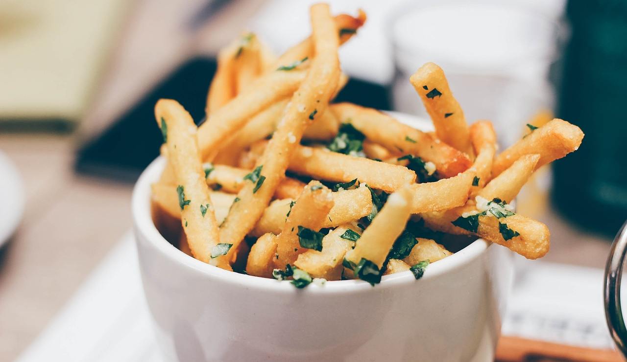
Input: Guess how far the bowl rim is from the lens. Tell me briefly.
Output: About 24.2 cm from the camera.
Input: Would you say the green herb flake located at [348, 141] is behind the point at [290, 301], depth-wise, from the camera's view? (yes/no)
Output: Yes.
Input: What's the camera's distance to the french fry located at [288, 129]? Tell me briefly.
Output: Approximately 26.6 cm.
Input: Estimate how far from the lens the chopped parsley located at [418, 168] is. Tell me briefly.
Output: 27.4 cm from the camera.
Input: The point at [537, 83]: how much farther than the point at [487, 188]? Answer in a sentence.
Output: The point at [537, 83] is farther by 12.5 cm.
